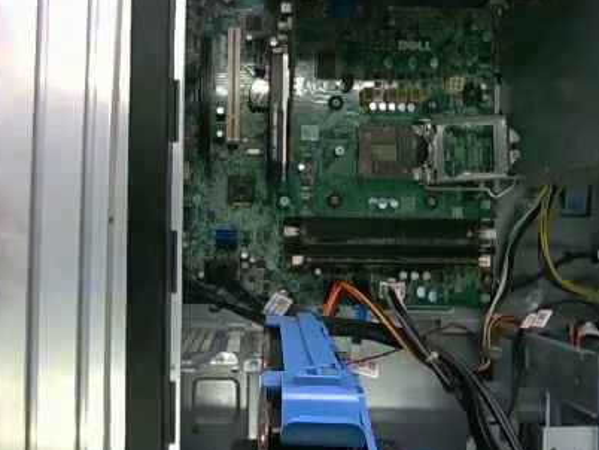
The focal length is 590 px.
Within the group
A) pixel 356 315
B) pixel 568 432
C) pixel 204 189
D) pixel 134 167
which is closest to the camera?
pixel 134 167

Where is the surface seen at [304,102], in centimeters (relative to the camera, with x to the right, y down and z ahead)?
(0.4, -9.4, 45.7)

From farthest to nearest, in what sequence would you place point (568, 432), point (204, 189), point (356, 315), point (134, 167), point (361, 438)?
point (204, 189) > point (356, 315) > point (568, 432) > point (134, 167) > point (361, 438)

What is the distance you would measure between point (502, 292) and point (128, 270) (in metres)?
0.293

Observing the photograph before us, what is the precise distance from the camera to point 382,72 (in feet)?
1.516

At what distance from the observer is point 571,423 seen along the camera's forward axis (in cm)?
34.8

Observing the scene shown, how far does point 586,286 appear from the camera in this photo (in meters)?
0.479

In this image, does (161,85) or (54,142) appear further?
(54,142)

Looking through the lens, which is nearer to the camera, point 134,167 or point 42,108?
point 134,167

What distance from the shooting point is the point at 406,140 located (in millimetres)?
460

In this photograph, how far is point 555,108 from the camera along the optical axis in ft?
1.286

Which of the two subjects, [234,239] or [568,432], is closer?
[568,432]

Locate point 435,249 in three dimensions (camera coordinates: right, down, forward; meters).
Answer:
(0.103, 0.019, 0.454)

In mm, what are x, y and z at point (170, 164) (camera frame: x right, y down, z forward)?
(-65, -30, 295)

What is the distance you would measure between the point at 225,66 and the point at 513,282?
0.920ft

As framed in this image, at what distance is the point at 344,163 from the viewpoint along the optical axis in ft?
1.501

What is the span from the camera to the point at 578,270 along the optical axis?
479 mm

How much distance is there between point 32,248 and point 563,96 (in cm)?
39.8

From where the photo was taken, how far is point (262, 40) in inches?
17.72

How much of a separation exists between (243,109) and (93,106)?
0.123 metres

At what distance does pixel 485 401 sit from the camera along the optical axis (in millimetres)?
387

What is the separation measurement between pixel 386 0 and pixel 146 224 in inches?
9.10

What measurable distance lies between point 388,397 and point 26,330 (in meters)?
0.292
